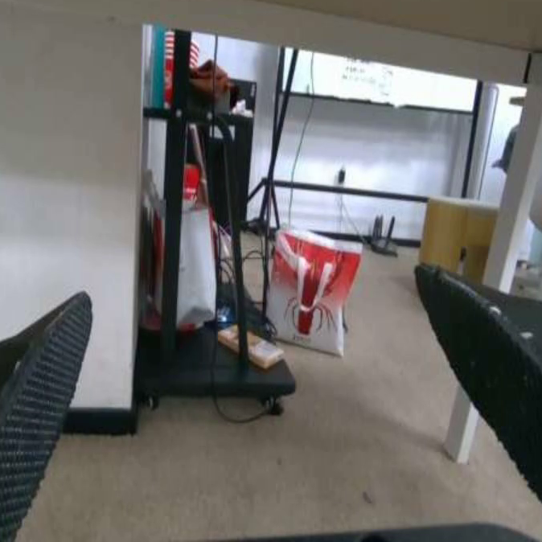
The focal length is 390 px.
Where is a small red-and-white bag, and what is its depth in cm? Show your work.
Pixel: (311, 301)
Endpoints: (269, 282), (347, 297)
Span in the image = √((347 − 269)² + (297 − 282)²) = 79 px
True span ≈ 26.6 cm
Depth = focal length × true span ÷ span in the image = 390 × 26.6 ÷ 79 = 131.3 cm
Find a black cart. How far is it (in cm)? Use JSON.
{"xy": [237, 285], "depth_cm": 99.9}
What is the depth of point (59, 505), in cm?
71.6
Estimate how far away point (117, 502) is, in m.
0.735
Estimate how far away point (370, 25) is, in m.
0.683
